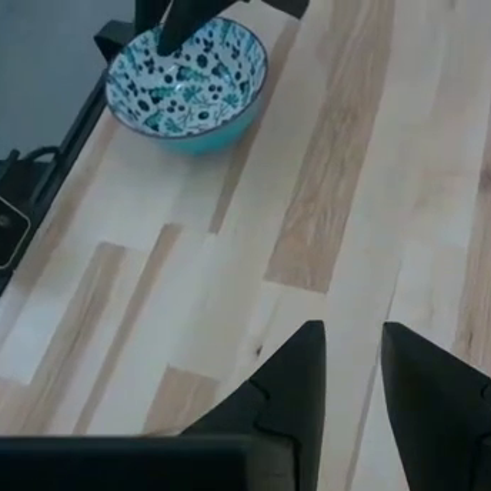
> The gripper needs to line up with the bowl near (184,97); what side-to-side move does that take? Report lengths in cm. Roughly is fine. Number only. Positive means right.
-11
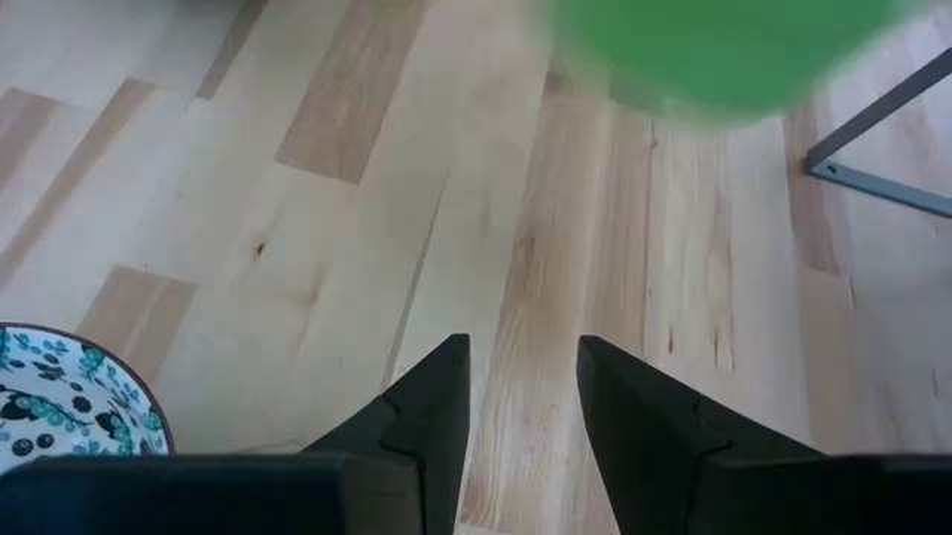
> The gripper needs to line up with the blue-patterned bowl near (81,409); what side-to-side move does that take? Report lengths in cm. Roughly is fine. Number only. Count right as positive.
-15
